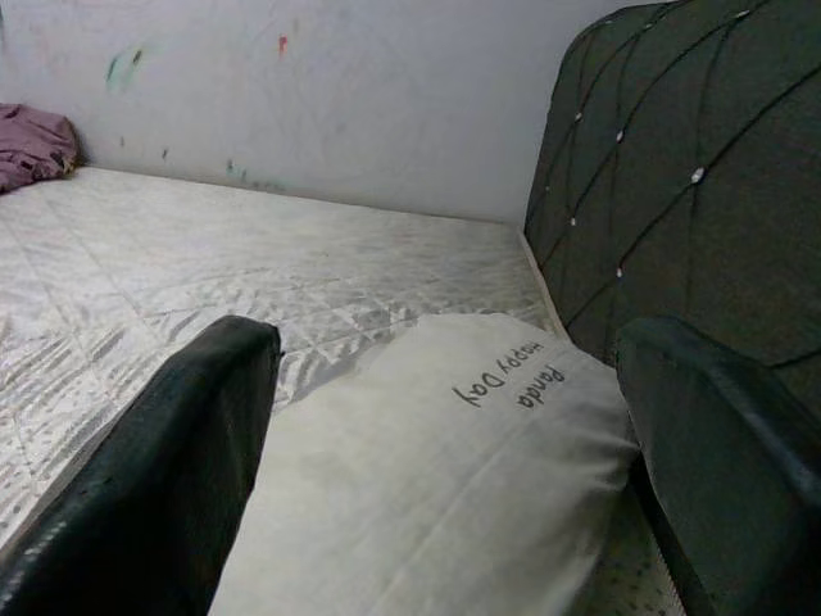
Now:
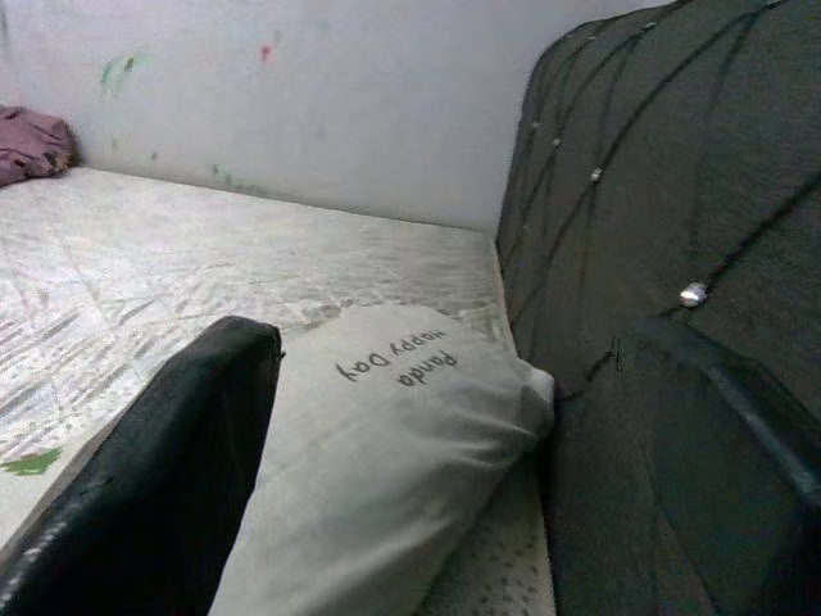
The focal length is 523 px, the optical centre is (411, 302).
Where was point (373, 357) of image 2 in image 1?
[486, 377]
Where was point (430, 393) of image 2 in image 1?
[551, 414]
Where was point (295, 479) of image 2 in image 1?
[457, 524]
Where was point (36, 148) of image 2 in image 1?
[42, 148]
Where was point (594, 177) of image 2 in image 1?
[695, 178]
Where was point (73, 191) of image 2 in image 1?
[85, 194]
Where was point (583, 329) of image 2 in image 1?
hidden
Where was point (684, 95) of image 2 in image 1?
out of view
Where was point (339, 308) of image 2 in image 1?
[389, 313]
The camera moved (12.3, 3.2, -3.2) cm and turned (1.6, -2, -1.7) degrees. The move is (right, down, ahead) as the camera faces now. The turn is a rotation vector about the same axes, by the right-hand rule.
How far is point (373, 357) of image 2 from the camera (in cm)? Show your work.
In image 1: (486, 377)
Lens distortion: small
Corrected for the turn = (486, 377) rotated by (-1.6, 2, 1.7) degrees = (503, 395)
Shift in x = 503 - 373 = 130 px
Pixels from centre = 503 - 411 = 92 px
Depth = (focal length × move right - pixels from centre × move ahead) / shift = (523 × 12.3 - 92 × (-3.2)) / 130 = (6432.9 - (-294.4)) / 130 = 6727.3 / 130 = 51.7 cm
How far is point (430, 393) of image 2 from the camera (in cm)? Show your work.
In image 1: (551, 414)
Lens distortion: small
Corrected for the turn = (551, 414) rotated by (-1.6, 2, 1.7) degrees = (568, 435)
Shift in x = 568 - 430 = 138 px
Pixels from centre = 568 - 411 = 157 px
Depth = (focal length × move right - pixels from centre × move ahead) / shift = (523 × 12.3 - 157 × (-3.2)) / 138 = (6432.9 - (-502.4)) / 138 = 6935.3 / 138 = 50.3 cm
